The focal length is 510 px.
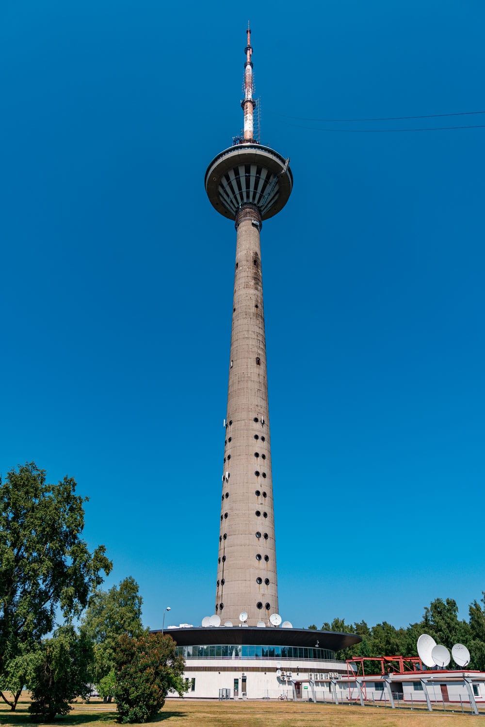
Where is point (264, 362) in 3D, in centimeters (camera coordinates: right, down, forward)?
(325, -11, 7462)

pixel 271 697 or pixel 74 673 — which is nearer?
pixel 74 673

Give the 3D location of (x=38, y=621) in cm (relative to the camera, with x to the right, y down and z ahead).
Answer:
(-1320, 1667, 3269)

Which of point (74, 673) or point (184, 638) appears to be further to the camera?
point (184, 638)

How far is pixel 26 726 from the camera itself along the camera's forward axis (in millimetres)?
29062

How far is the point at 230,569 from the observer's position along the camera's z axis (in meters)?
60.0

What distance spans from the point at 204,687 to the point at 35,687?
84.7 feet

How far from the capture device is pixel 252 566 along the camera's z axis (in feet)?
195

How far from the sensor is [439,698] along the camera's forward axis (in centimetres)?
3884

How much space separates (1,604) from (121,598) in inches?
1538

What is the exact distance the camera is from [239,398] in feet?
229

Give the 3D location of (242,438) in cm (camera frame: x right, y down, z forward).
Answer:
(3, 990, 6688)

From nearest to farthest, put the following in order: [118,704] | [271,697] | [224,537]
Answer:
[118,704] < [271,697] < [224,537]

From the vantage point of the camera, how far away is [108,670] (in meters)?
49.2

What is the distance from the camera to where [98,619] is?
64.1 m

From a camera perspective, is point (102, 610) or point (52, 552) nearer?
point (52, 552)

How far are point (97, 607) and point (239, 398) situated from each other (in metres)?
34.5

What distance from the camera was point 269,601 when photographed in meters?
58.9

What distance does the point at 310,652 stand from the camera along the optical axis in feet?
185

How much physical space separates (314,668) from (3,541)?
39.0m

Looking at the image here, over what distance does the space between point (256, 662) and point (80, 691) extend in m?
23.7

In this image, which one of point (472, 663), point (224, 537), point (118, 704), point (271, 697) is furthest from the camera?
point (472, 663)

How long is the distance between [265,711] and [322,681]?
17.7 meters
